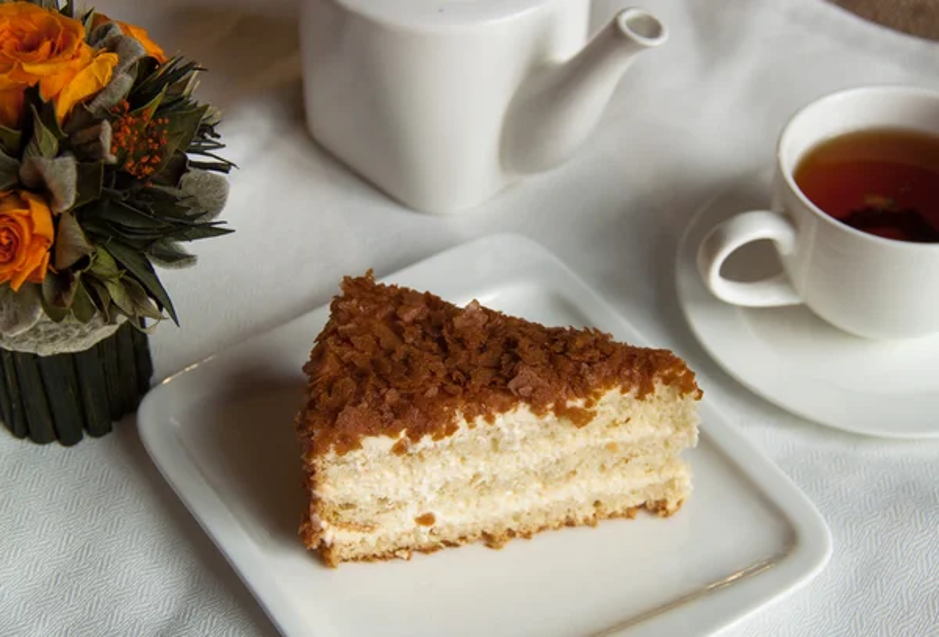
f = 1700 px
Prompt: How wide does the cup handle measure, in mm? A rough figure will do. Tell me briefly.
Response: roughly 29 millimetres

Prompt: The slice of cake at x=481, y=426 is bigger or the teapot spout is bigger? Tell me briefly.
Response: The slice of cake, I'd say.

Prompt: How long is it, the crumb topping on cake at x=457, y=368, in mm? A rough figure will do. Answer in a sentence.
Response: It's 110 millimetres long.

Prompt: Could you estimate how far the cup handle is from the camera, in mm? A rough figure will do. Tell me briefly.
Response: About 529 millimetres.

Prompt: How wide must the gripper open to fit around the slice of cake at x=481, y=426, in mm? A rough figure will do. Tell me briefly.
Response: Around 68 millimetres, I'd say.

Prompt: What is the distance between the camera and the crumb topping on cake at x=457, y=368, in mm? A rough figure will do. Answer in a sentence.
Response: I'd say 487 millimetres.

